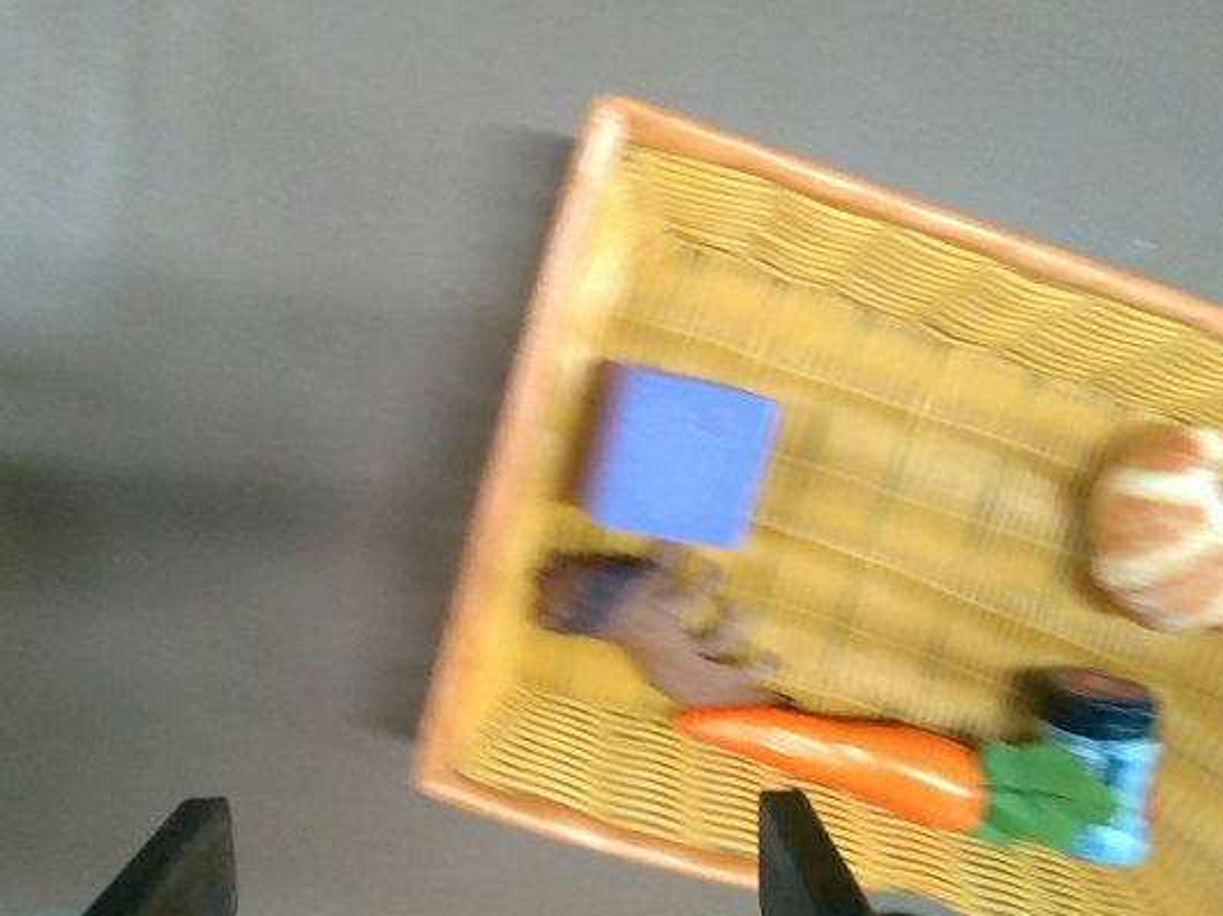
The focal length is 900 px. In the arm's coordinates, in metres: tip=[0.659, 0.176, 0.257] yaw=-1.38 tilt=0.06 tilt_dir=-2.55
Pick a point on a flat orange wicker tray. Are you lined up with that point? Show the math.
Flat orange wicker tray: pixel (508, 594)
Where the gripper would land: (516, 550)
Gap right in the image ≈ -0.004 m
Gap up in the image ≈ -0.024 m
Image right, in the arm's axes = (cos(yaw), sin(yaw)) = (cos(-1.38), sin(-1.38)) = (0.190, -0.982)
Image up, in the arm's axes = (-sin(yaw), cos(yaw)) = (0.982, 0.190)
Move = gap right × image right + gap up × image up = -0.004 × (0.190, -0.982) + (-0.024) × (0.982, 0.190) = (-0.024, -0.001) m
Goal = tip + move = (0.659, 0.176) + (-0.024, -0.001) = (0.635, 0.175) m
Distance to move = √((-0.024)² + (-0.001)²) = 0.024 m
Lined up (within 0.02 m)? 0.024 ≥ 0.02, so no
